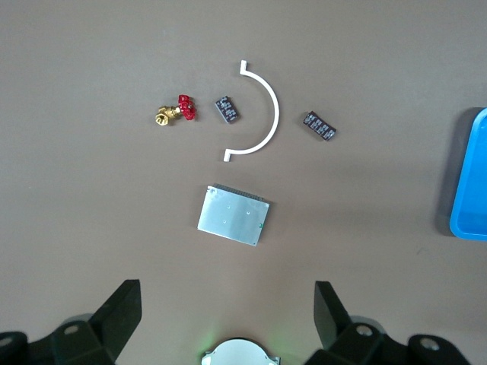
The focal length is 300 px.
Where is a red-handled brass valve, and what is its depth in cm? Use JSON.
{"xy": [186, 109], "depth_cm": 56.5}
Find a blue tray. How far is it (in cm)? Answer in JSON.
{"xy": [469, 213], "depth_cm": 60.9}
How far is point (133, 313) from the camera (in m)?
0.14
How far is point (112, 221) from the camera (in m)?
0.67
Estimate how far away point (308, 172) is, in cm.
61.6
